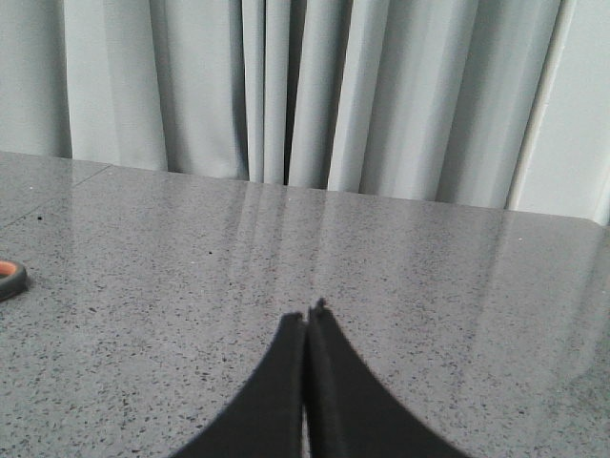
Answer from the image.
Operator: What's the range from the camera to the scissors at pixel (13,274) (centimetres)?
Robot: 32.0 centimetres
Operator: Give the lateral move that would center the gripper on the scissors at pixel (13,274). Report lengths in centimetres.
Robot: left: 19.8 centimetres
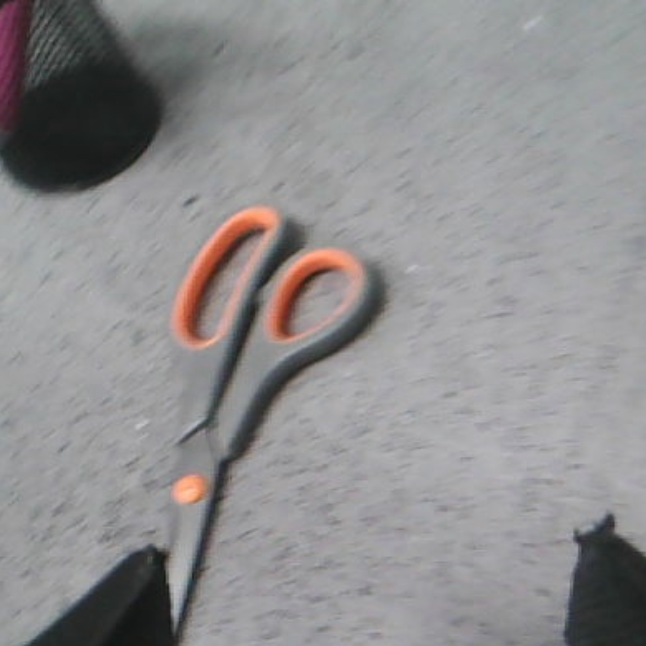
Operator: What's the range from the camera to the scissors (centimetres)?
Robot: 29.7 centimetres
Operator: Give the lateral move that would center the gripper on the scissors. Report lengths in centimetres.
Robot: left: 4.1 centimetres
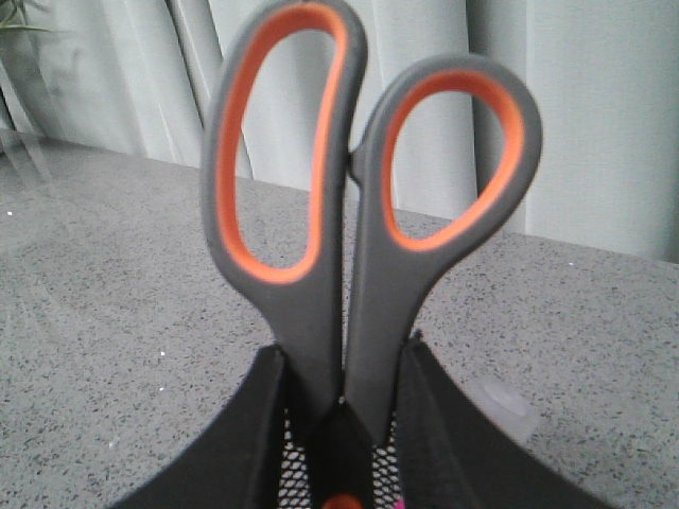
Operator: What's the range from the camera to the scissors at pixel (337,407) (centimetres)?
Robot: 10.3 centimetres
Operator: Give the lateral move that would center the gripper on the scissors at pixel (337,407). Report lengths in centimetres.
Robot: left: 0.2 centimetres
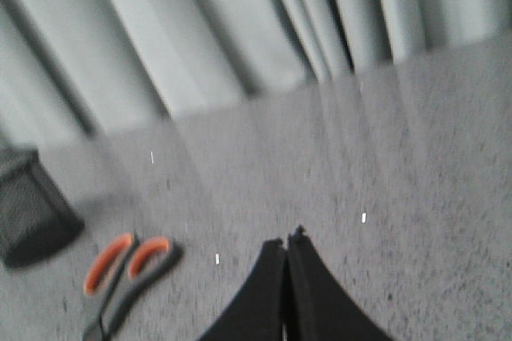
Operator: What's the range from the camera to the scissors (centimetres)?
Robot: 36.0 centimetres
Operator: Give the lateral move that would center the gripper on the scissors. Report lengths in centimetres.
Robot: left: 13.6 centimetres
